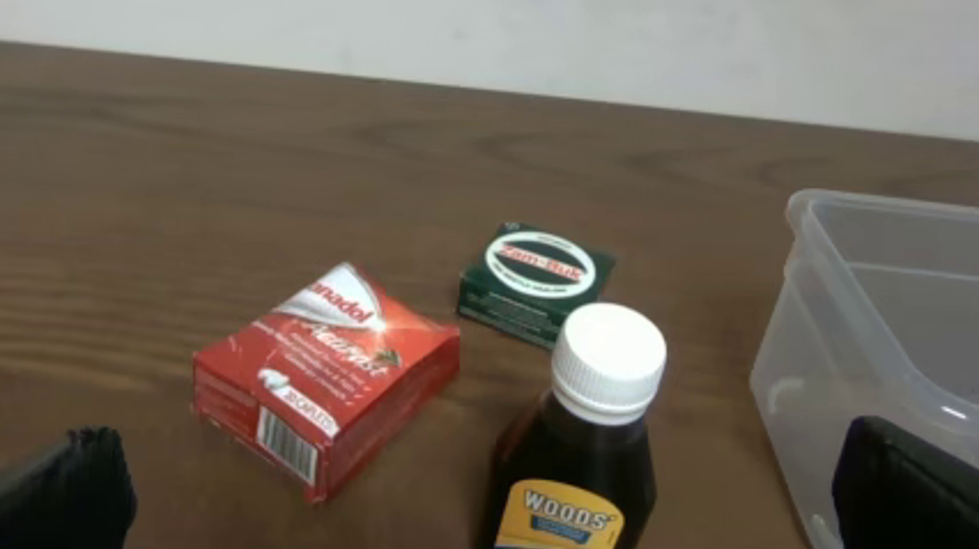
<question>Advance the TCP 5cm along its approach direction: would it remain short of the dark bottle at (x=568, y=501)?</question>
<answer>Yes.</answer>
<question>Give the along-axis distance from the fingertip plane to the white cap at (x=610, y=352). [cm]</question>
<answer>9.4cm.</answer>
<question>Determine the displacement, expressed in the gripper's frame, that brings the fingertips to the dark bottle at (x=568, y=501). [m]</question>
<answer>Right by 0.031m; down by 0.107m; forward by 0.089m.</answer>
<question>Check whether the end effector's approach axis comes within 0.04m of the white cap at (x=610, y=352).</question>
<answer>No.</answer>
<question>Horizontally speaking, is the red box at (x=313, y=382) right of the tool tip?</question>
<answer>No.</answer>
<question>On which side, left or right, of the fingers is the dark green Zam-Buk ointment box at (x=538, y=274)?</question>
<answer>Right.</answer>
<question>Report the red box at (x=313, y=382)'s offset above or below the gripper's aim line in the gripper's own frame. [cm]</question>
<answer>Down by 11.4cm.</answer>
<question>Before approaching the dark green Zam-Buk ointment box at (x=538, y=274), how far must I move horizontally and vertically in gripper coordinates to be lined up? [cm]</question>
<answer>Right by 3.6cm; down by 12.6cm.</answer>
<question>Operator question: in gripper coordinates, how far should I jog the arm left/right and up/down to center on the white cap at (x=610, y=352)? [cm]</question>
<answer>Right by 4.0cm; down by 5.6cm.</answer>
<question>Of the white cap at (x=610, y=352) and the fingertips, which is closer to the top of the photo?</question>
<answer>The white cap at (x=610, y=352).</answer>
